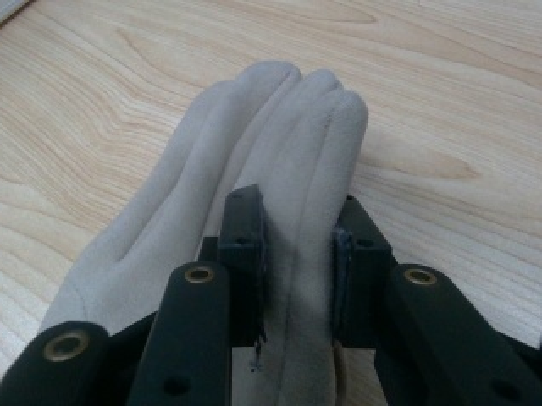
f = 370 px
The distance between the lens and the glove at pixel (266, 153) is 0.122 metres.
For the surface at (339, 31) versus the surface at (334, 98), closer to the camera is the surface at (334, 98).
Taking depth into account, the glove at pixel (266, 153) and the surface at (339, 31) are 0.095 metres apart.
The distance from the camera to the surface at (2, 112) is 0.178 metres.
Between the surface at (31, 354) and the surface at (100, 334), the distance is 0.010 metres.
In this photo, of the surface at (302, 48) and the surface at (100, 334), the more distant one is the surface at (302, 48).
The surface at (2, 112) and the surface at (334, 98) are 0.173 metres apart.
